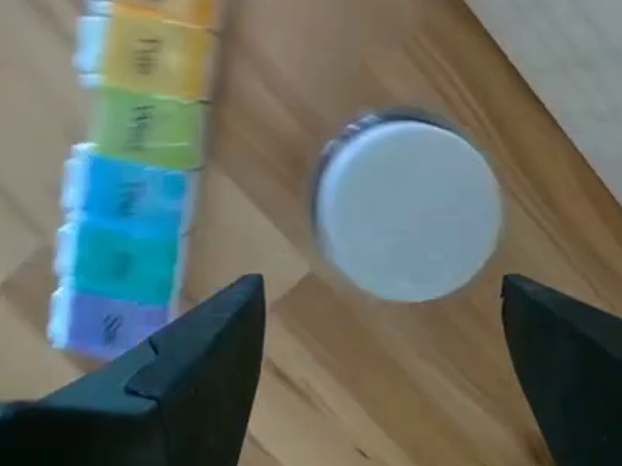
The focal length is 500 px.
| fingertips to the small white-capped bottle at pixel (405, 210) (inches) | 1.4 |
